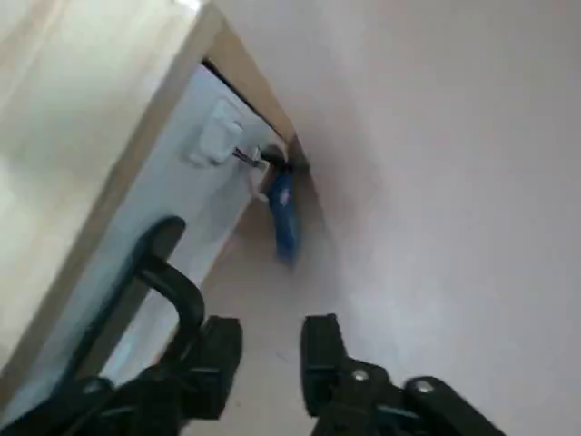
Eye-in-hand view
depth of point (490, 409)	29 cm
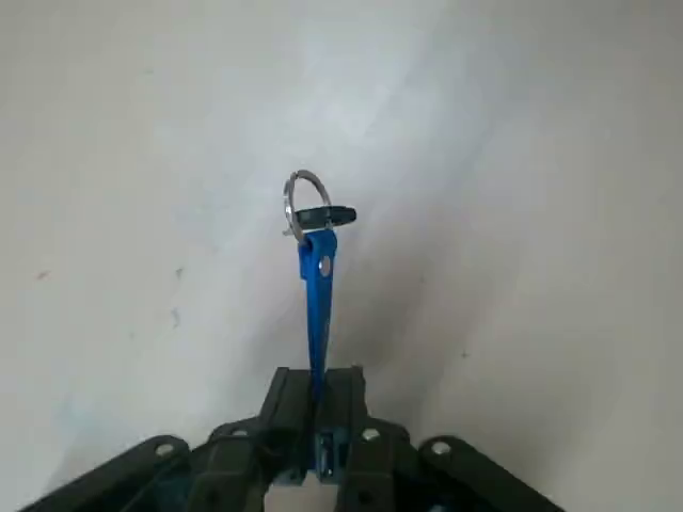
depth of point (133, 234)	29 cm
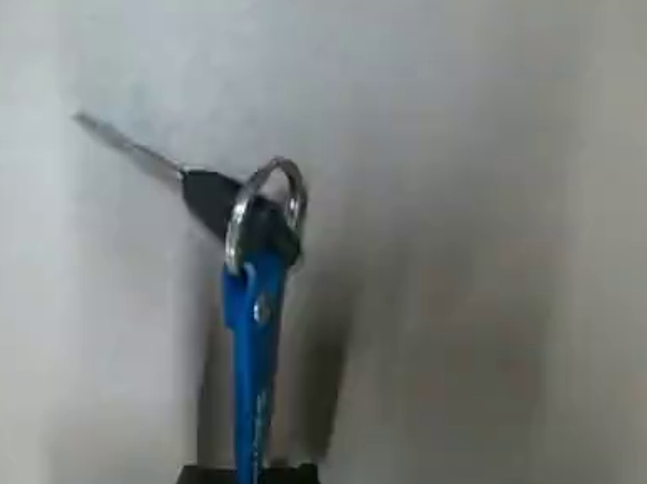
depth of the key seen at (188, 194)	16 cm
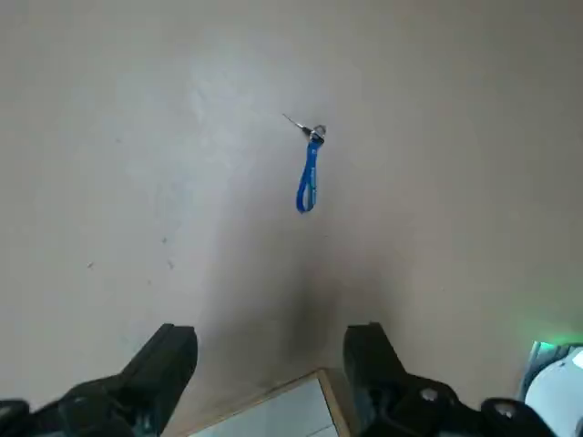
depth of the key seen at (307, 172)	49 cm
